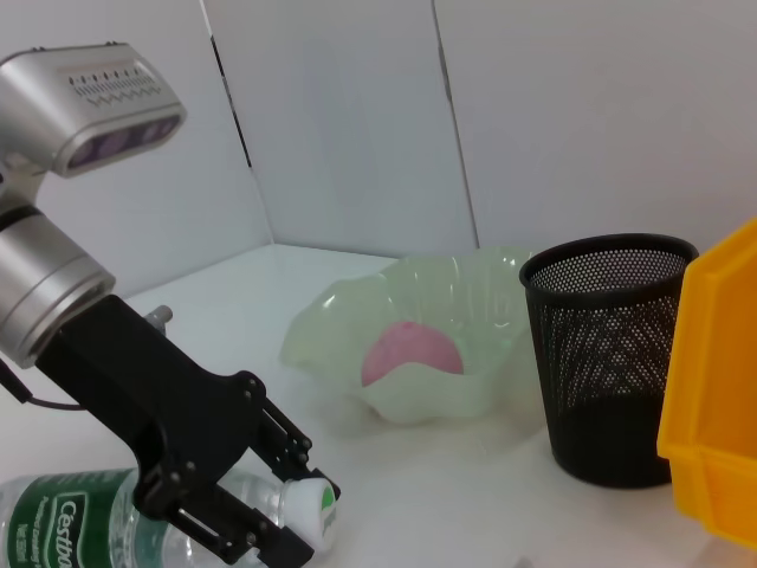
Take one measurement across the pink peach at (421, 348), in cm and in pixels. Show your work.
Physical span ≈ 5.9 cm
Edge pixels: (365, 356), (454, 344)
Apparent span = √((454 - 365)² + (356 - 344)²) = 90 px
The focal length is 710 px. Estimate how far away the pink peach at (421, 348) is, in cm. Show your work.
Distance from the camera = focal length · physical span / apparent span = 710 · 5.9 / 90 = 46.5 cm
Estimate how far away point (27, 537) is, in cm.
31.6
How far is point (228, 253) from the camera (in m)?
0.98
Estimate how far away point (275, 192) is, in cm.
95.8
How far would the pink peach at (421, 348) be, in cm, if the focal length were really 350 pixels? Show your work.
Distance from the camera = focal length · physical span / apparent span = 350 · 5.9 / 90 = 22.9 cm
